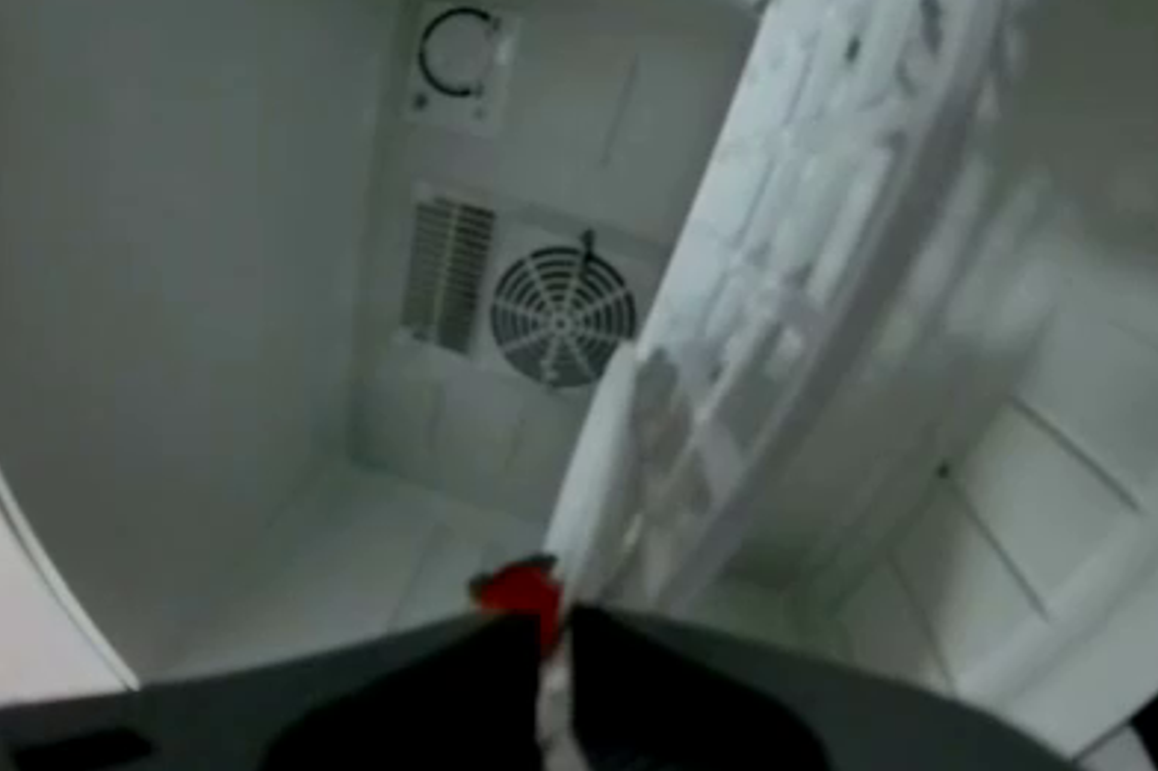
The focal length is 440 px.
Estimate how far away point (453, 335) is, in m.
0.263
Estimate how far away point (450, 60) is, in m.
0.191
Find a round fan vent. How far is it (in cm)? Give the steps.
Position in the image: (565, 308)
Endpoints: (500, 352), (626, 280)
Size in the image = √((626 − 500)² + (352 − 280)²) = 145 px
Physical size ≈ 8.2 cm
Distance = focal length × physical size ÷ size in the image = 440 × 8.2 ÷ 145 = 24.9 cm
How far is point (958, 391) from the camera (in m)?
0.220
